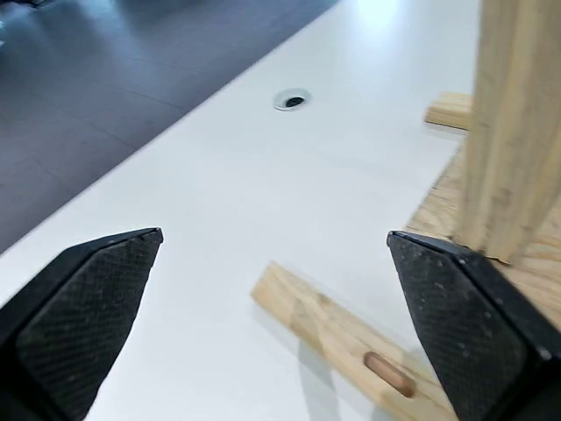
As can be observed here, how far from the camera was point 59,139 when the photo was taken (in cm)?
129.7

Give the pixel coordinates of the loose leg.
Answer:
(350,343)
